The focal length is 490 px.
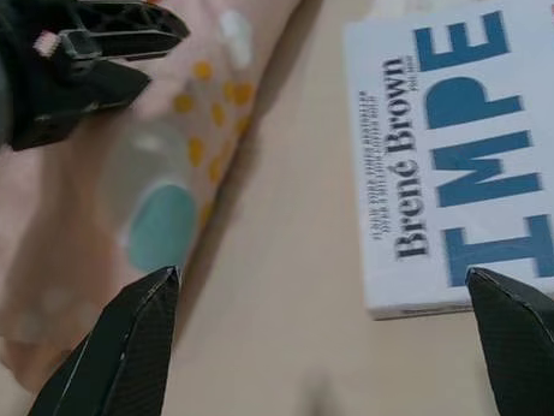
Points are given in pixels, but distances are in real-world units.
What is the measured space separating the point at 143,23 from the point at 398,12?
213 mm

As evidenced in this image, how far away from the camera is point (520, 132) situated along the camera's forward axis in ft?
0.686

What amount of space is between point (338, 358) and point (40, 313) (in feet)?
0.550

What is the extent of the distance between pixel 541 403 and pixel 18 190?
0.278 m

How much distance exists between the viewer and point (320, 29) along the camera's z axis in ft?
1.340

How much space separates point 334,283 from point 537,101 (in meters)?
0.122

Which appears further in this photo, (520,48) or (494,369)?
(520,48)

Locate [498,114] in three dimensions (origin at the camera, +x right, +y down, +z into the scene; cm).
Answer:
(9.9, -4.1, 21.6)

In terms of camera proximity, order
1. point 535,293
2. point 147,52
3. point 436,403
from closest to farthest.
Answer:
point 535,293
point 436,403
point 147,52

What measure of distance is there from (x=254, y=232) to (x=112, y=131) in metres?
0.096

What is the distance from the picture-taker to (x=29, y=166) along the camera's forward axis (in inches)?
10.86

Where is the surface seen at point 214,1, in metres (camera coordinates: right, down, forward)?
(-0.041, -0.137, 0.327)

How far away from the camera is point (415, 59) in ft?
0.796

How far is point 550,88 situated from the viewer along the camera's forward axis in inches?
8.29

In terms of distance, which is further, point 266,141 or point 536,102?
point 266,141

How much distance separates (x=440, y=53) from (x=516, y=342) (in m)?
0.187

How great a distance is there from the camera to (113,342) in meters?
0.078

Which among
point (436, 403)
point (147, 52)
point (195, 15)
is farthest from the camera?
point (195, 15)

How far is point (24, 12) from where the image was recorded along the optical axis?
0.656 ft

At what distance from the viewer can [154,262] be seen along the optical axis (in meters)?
0.253

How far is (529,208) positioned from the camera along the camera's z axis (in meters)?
0.196

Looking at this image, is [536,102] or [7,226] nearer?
[536,102]

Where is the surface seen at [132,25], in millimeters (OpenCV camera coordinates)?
(-66, -84, 227)
